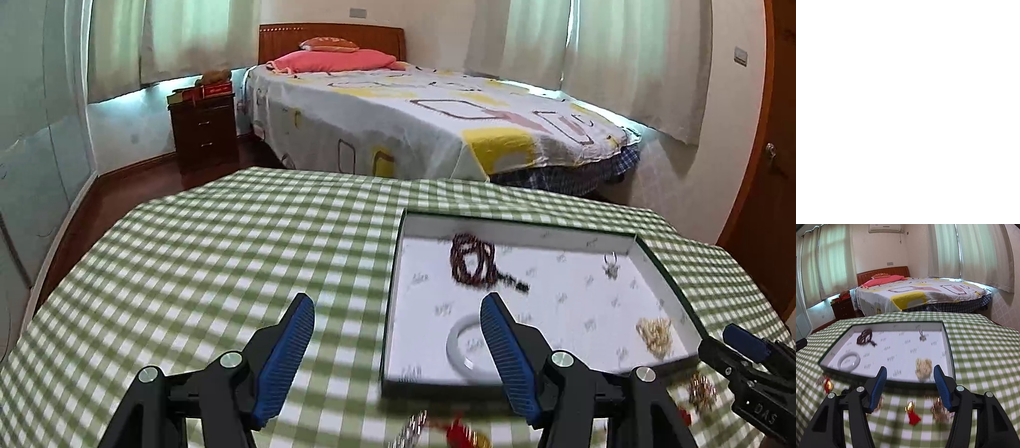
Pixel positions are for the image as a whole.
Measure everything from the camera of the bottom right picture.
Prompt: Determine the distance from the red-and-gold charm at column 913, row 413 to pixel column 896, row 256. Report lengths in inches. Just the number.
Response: 123

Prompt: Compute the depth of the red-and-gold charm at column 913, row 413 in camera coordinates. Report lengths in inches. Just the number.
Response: 5

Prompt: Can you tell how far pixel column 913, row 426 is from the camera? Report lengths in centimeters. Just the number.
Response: 12

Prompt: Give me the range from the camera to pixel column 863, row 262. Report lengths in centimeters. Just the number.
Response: 191

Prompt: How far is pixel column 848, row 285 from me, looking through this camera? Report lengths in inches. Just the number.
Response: 74

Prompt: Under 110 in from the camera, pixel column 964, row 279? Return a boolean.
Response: true

